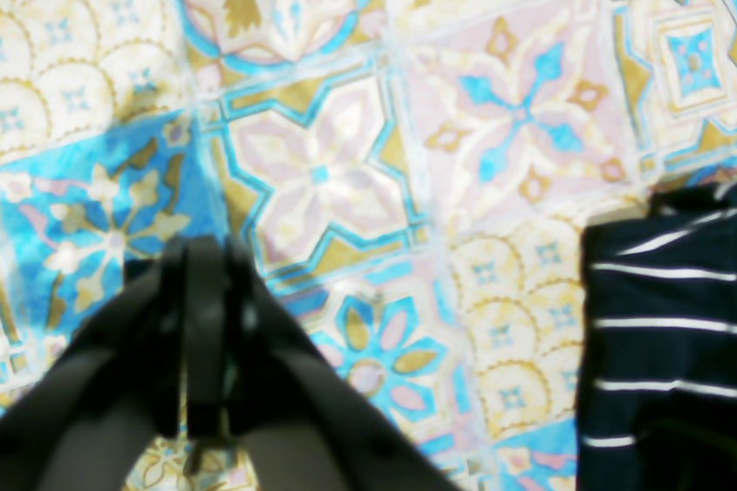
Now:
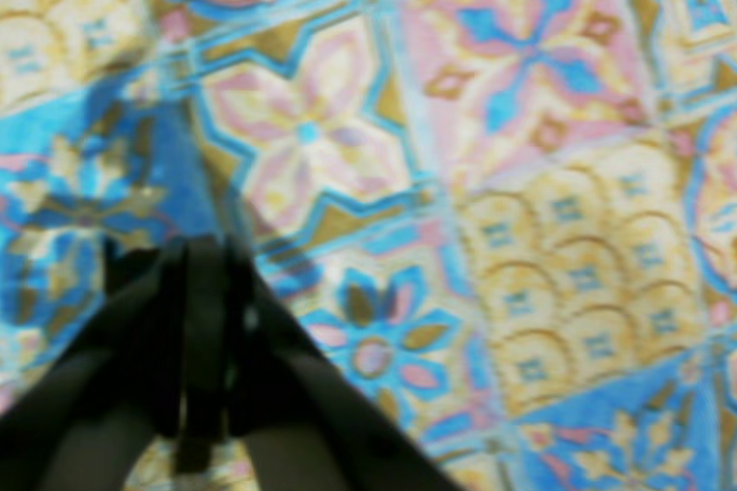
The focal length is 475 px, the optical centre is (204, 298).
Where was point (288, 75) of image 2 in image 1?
[306, 124]
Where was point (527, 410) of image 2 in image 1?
[506, 435]
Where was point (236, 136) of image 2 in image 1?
[256, 174]
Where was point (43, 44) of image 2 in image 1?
[94, 87]
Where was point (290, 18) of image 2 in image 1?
[311, 76]
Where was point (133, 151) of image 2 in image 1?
[164, 182]
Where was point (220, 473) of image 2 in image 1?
[219, 479]
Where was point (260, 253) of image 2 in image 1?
[271, 279]
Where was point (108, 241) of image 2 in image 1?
[136, 261]
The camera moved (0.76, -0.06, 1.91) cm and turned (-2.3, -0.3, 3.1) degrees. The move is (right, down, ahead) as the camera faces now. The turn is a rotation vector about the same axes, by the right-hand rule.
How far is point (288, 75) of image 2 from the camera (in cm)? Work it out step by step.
Same point in image 1: (306, 124)
Lens distortion: small
Corrected for the turn = (306, 124) rotated by (2.3, 0.3, -3.1) degrees = (300, 96)
Shift in y = 96 - 75 = 21 px
Pixels from centre = 96 - 298 = -202 px
Depth = (focal length × move down - pixels from centre × move ahead) / shift = (475 × (-0.06) - (-202) × 1.91) / 21 = (-28.5 - (-385.82)) / 21 = 357.32 / 21 = 17.0 cm
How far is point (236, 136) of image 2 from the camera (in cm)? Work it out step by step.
Same point in image 1: (256, 174)
Lens distortion: small
Corrected for the turn = (256, 174) rotated by (2.3, 0.3, -3.1) degrees = (252, 151)
Shift in x = 252 - 236 = 16 px
Pixels from centre = 252 - 204 = 48 px
Depth = (focal length × move right - pixels from centre × move ahead) / shift = (475 × 0.76 - 48 × 1.91) / 16 = (361 - 91.68) / 16 = 269.32 / 16 = 16.8 cm
